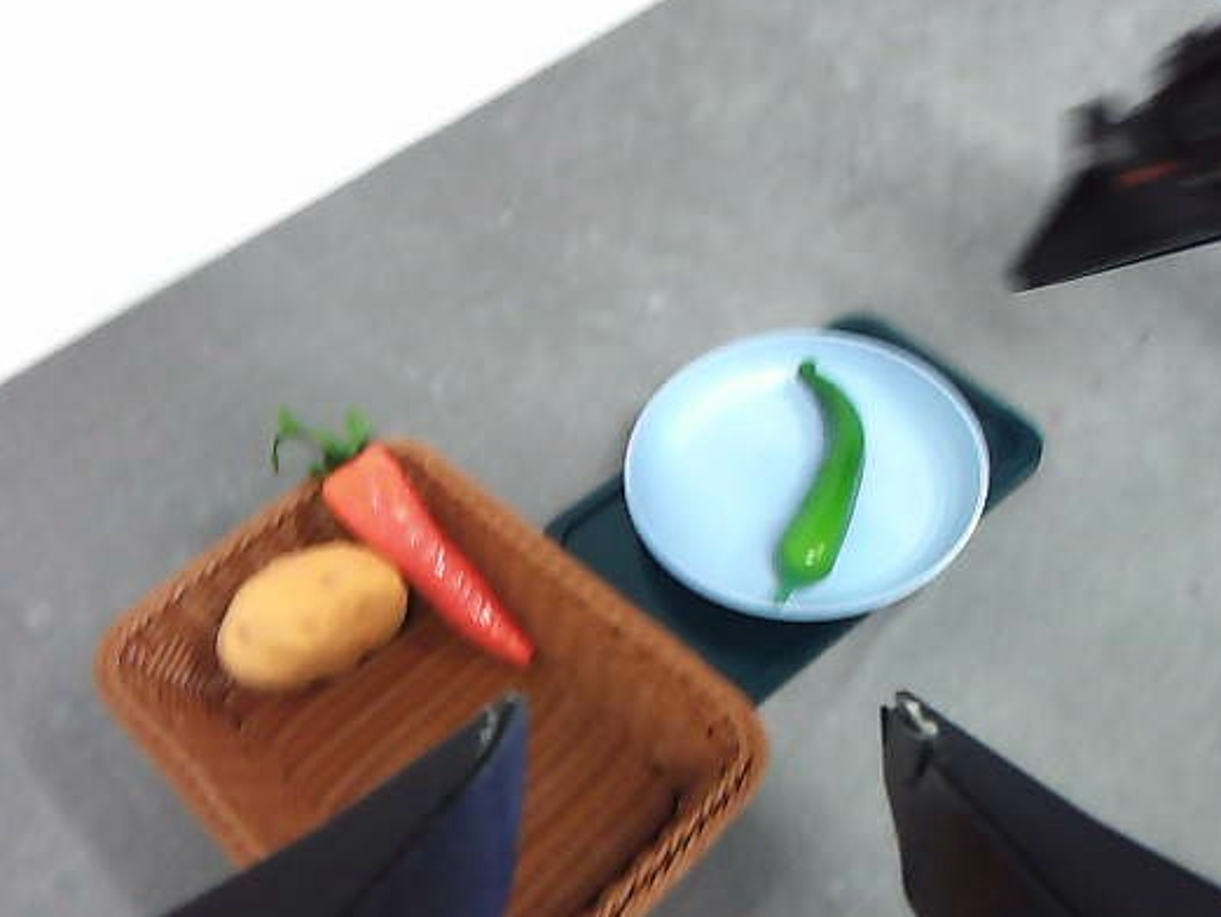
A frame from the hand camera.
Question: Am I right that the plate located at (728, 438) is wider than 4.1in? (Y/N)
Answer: Y

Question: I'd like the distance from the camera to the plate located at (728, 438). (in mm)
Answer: Its depth is about 640mm.

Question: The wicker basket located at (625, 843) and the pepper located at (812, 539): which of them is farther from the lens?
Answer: The farther one is the pepper.

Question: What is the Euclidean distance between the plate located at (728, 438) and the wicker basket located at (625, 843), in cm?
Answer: They're about 55.4cm apart.

